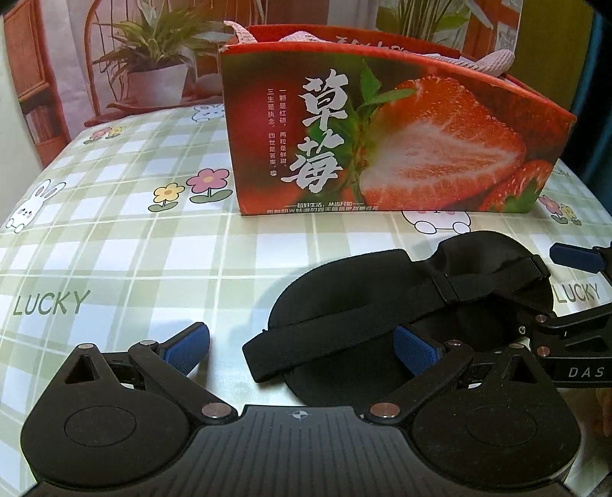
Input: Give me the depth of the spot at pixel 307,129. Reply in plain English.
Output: From the look of it, the spot at pixel 307,129 is 16.3 centimetres from the camera.
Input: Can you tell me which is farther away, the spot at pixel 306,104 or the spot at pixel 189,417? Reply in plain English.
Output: Of the spot at pixel 306,104 and the spot at pixel 189,417, the one with the larger depth is the spot at pixel 306,104.
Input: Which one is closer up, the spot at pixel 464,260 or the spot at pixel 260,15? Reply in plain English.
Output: Between the spot at pixel 464,260 and the spot at pixel 260,15, the one that comes first in depth is the spot at pixel 464,260.
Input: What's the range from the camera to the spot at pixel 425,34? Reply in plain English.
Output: From the viewpoint of this photo, the spot at pixel 425,34 is 38.3 centimetres away.
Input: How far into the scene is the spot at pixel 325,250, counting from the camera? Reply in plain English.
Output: The range from the camera to the spot at pixel 325,250 is 19.6 centimetres.
